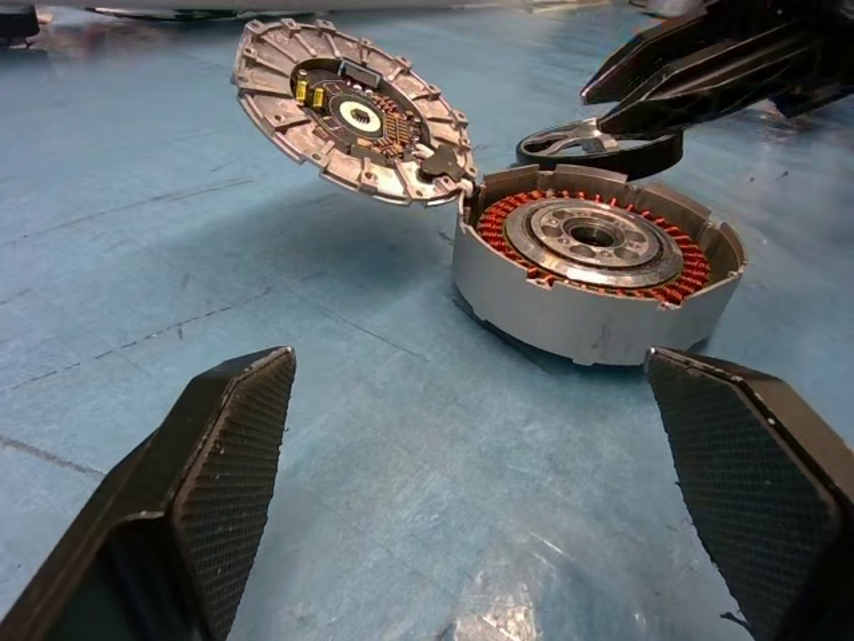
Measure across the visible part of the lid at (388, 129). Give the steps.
True span ≈ 8.9 cm
Edge pixels: (236, 56), (475, 171)
Span in pixels = sqrt((475 - 236)^2 + (171 - 56)^2) = 265 px
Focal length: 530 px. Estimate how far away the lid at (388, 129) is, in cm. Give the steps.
Distance = focal length * true span / span in pixels = 530 * 8.9 / 265 = 17.8 cm
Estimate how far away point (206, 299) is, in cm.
17.4
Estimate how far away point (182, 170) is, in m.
0.252
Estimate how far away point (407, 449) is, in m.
0.134
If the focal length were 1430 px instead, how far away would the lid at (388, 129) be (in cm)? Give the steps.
Distance = focal length * true span / span in pixels = 1430 * 8.9 / 265 = 48.0 cm
